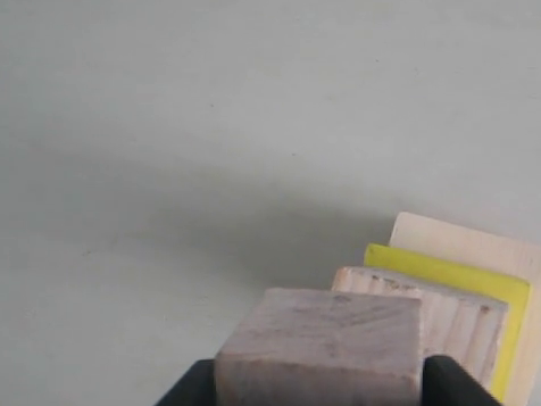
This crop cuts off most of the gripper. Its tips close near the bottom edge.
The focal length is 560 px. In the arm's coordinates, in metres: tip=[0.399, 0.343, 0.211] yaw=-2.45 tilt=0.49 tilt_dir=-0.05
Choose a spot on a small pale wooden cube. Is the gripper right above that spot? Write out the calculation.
Small pale wooden cube: pixel (316, 373)
Spot straight below the gripper: (323, 401)
Gap right in the picture ≈ 0.006 m
Gap up in the picture ≈ 0.012 m
Picture right, in the arm's axes = (cos(yaw), sin(yaw)) = (cos(-2.45), sin(-2.45)) = (-0.770, -0.638)
Picture up, in the arm's axes = (-sin(yaw), cos(yaw)) = (0.638, -0.770)
Move = gap right · picture right + gap up · picture up = 0.006 · (-0.770, -0.638) + 0.012 · (0.638, -0.770) = (0.003, -0.013) m
New position = tip + move = (0.399, 0.343) + (0.003, -0.013) = (0.402, 0.330) m
Distance to move = √(0.003² + (-0.013)²) = 0.013 m
Lined up (within 0.02 m)? 0.013 < 0.02, so yes
